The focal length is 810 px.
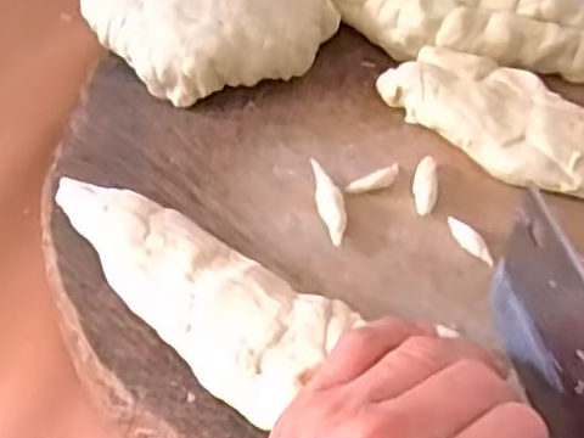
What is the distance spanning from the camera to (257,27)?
371mm

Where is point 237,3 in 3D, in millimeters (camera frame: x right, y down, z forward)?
(-25, -97, 376)

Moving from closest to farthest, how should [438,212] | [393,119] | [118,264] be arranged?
[118,264] < [438,212] < [393,119]

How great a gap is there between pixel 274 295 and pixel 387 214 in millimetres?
79

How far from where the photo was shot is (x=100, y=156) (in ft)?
1.169

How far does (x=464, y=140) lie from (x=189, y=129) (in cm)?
12.2

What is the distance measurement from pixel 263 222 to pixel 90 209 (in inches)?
2.81

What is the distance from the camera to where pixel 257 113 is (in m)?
0.380

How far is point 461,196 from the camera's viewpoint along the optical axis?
355 mm

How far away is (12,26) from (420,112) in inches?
9.33

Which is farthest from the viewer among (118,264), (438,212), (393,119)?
(393,119)

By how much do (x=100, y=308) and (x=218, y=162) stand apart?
90 mm

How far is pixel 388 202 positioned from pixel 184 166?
0.090m

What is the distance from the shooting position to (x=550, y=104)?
372 mm

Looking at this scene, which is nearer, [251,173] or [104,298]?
[104,298]

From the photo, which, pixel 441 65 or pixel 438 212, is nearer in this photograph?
pixel 438 212

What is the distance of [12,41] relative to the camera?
0.447m

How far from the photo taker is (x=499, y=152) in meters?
0.358

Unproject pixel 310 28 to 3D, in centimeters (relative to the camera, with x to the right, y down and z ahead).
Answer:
(0.8, -8.7, 38.6)

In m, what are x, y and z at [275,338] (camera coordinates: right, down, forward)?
(-0.006, 0.041, 0.276)

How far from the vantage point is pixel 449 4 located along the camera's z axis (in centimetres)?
39.6

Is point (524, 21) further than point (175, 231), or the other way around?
point (524, 21)

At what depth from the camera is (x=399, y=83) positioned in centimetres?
38.0
